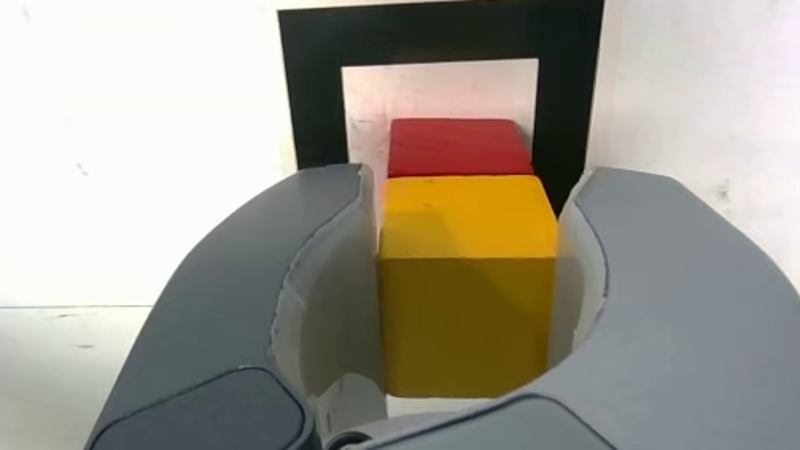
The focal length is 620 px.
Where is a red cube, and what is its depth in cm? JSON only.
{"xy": [458, 147], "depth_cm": 17.7}
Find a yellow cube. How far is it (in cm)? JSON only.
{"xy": [468, 298], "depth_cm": 12.5}
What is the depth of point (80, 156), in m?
0.21
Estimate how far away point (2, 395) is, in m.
0.28
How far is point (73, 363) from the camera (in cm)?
26.5
